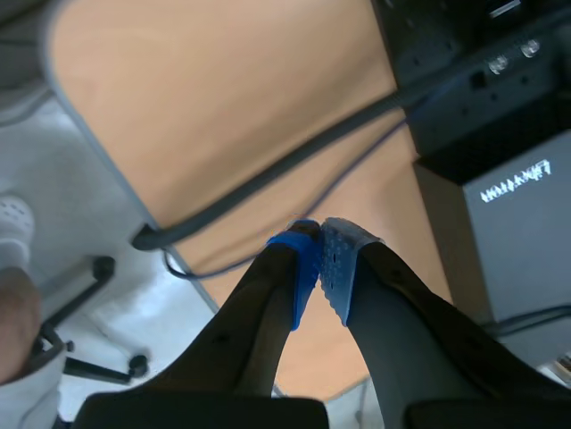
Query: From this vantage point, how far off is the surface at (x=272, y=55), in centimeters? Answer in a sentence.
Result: The surface at (x=272, y=55) sits about 27.1 centimeters away.
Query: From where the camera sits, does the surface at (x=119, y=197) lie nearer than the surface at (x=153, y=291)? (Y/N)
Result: Y.
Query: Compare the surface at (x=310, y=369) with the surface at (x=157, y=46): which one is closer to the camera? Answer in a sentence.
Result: That would be the surface at (x=157, y=46).
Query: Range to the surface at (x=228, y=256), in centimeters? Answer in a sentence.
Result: The surface at (x=228, y=256) sits about 33.3 centimeters away.
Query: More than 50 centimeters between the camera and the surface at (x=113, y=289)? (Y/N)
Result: Y.
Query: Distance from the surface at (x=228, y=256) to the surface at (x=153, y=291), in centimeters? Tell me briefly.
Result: Roughly 96.0 centimeters in a straight line.
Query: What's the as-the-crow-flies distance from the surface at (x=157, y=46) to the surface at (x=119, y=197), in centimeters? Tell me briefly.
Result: Around 86.5 centimeters, point to point.
